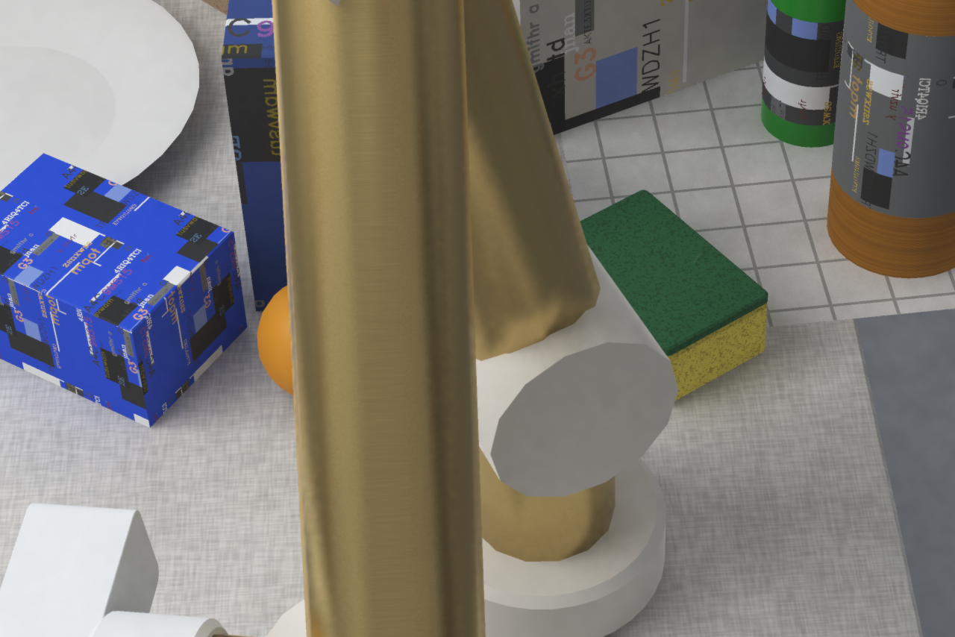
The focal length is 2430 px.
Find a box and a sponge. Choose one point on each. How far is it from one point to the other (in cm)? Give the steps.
Box: at (113, 289), depth: about 112.0 cm
Sponge: at (680, 289), depth: about 114.4 cm
Gap in the image plane: about 26.3 cm
Depth gap = 114.4 - 112.0 = 2.4 cm
Distance = sqrt(gap in the image plane^2 + depth gap^2) = sqrt(26.3^2 + 2.4^2) = 26.4 cm
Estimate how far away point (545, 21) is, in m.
1.23
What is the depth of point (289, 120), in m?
0.80
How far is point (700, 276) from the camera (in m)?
1.15
